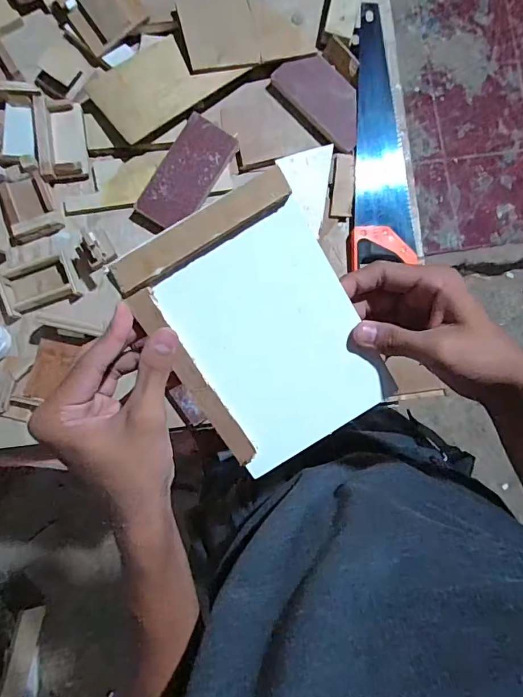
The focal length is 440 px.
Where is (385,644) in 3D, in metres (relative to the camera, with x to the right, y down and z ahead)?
(0.065, 0.154, 0.227)

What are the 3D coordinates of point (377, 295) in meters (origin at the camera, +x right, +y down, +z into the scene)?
(0.088, -0.040, 0.331)

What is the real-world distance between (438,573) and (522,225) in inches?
57.74

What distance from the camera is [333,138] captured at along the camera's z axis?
75.6 centimetres

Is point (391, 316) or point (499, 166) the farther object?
point (499, 166)

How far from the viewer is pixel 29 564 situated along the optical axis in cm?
141.5

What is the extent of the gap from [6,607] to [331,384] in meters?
1.591

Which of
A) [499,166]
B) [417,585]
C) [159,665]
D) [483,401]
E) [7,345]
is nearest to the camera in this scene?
[417,585]

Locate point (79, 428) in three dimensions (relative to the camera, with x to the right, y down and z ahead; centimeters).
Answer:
(-11.2, 4.9, 26.7)

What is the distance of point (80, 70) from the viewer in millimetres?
744

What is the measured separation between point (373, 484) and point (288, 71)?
2.370 feet

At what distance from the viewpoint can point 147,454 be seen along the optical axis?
26.5cm

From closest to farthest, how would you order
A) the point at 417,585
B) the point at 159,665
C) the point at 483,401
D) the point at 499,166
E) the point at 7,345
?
the point at 417,585 < the point at 159,665 < the point at 483,401 < the point at 7,345 < the point at 499,166

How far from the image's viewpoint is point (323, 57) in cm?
78.5

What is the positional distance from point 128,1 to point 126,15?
0.032 meters

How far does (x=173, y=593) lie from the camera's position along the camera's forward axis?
0.303 m

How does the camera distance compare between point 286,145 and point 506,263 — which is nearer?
point 286,145

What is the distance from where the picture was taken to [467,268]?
142.5cm

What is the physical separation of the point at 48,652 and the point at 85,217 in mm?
1433

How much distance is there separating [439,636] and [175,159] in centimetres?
73.4

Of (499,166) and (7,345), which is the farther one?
(499,166)

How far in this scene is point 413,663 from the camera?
0.692 ft

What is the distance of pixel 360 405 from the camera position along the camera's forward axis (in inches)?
12.96
